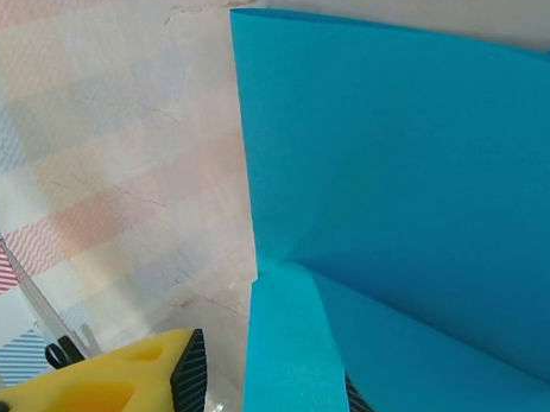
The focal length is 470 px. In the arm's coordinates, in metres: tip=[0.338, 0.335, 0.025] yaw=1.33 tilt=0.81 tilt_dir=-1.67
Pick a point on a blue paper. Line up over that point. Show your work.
Blue paper: pixel (457, 185)
Where the gripper would land: (293, 338)
Offset right in the image ≈ 0.024 m
Offset up in the image ≈ 0.045 m
Image right, in the arm's axes = (cos(yaw), sin(yaw)) = (cos(1.33), sin(1.33)) = (0.238, 0.971)
Image up, in the arm's axes = (-sin(yaw), cos(yaw)) = (-0.971, 0.238)
Move = offset right * image right + offset up * image up = 0.024 * (0.238, 0.971) + 0.045 * (-0.971, 0.238) = (-0.038, 0.034) m
New position = tip + move = (0.338, 0.335) + (-0.038, 0.034) = (0.300, 0.369) m
Distance to move = sqrt((-0.038)^2 + 0.034^2) = 0.051 m
Lined up already (within 0.02 m)? 0.051 >= 0.02, so no
